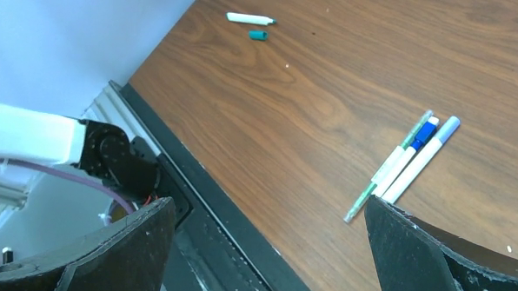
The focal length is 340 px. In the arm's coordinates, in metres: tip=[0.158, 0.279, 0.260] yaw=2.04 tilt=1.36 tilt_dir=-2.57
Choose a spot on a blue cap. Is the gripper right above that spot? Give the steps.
Blue cap: pixel (451, 125)
Spot straight below the gripper: (383, 276)
Gap right in the image ≈ 0.093 m
Gap up in the image ≈ 0.142 m
Image right, in the arm's axes = (cos(yaw), sin(yaw)) = (cos(2.04), sin(2.04)) = (-0.452, 0.892)
Image up, in the arm's axes = (-sin(yaw), cos(yaw)) = (-0.892, -0.452)
Move = gap right · image right + gap up · image up = 0.093 · (-0.452, 0.892) + 0.142 · (-0.892, -0.452) = (-0.169, 0.019) m
Target = tip + move = (0.158, 0.279) + (-0.169, 0.019) = (-0.011, 0.298) m
Length of the move = √((-0.169)² + 0.019²) = 0.170 m
Lined up (within 0.02 m)? 0.170 ≥ 0.02, so no
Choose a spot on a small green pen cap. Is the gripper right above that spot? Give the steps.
Small green pen cap: pixel (260, 36)
Spot straight below the gripper: (383, 276)
Gap right in the image ≈ -0.132 m
Gap up in the image ≈ 0.371 m
Image right, in the arm's axes = (cos(yaw), sin(yaw)) = (cos(2.04), sin(2.04)) = (-0.452, 0.892)
Image up, in the arm's axes = (-sin(yaw), cos(yaw)) = (-0.892, -0.452)
Move = gap right · image right + gap up · image up = -0.132 · (-0.452, 0.892) + 0.371 · (-0.892, -0.452) = (-0.271, -0.285) m
Target = tip + move = (0.158, 0.279) + (-0.271, -0.285) = (-0.113, -0.006) m
Length of the move = √((-0.271)² + (-0.285)²) = 0.393 m
Lined up (within 0.02 m)? 0.393 ≥ 0.02, so no
